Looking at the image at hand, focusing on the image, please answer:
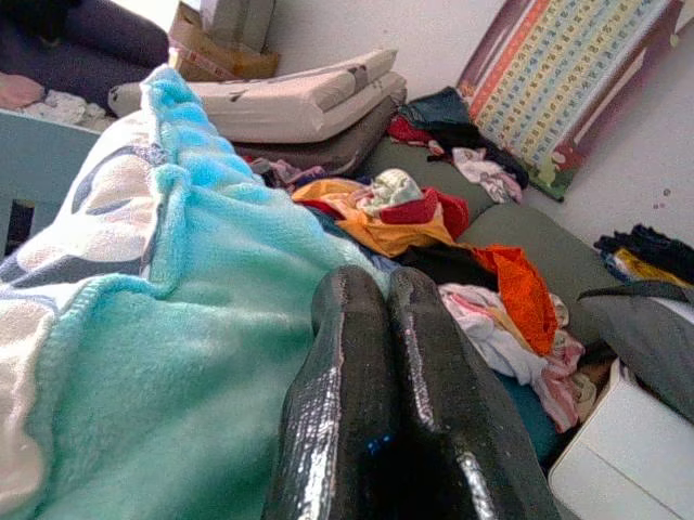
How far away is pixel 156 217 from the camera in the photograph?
0.387 feet

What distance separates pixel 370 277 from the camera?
9.5 centimetres

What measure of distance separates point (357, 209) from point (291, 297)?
2.702ft

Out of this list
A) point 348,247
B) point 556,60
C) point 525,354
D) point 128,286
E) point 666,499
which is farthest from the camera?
point 556,60

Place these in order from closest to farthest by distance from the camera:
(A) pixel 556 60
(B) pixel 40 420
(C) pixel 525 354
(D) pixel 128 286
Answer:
(B) pixel 40 420 < (D) pixel 128 286 < (C) pixel 525 354 < (A) pixel 556 60

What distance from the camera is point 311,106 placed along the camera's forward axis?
3.932 ft

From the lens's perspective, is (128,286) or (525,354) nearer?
(128,286)

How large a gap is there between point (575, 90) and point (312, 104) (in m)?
0.81

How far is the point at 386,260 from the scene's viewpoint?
0.85 metres

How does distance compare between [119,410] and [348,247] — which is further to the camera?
[348,247]

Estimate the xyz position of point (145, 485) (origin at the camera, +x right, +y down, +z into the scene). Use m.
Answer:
(-0.032, 0.036, 0.069)

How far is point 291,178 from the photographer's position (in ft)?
4.04

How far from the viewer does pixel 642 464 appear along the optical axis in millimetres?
610

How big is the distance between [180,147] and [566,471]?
0.71 m

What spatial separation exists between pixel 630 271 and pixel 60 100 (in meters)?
1.78

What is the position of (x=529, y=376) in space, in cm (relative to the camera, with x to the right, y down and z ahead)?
(31.3, 20.8, 76.1)

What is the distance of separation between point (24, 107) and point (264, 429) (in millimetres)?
1674

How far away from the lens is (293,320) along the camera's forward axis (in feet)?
0.36

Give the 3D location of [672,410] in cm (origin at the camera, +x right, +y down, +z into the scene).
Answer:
(45.7, 21.7, 61.6)

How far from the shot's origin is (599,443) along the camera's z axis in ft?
2.08

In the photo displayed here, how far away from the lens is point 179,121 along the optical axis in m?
0.18

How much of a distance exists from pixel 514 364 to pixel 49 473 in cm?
76.7

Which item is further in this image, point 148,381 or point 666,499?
point 666,499
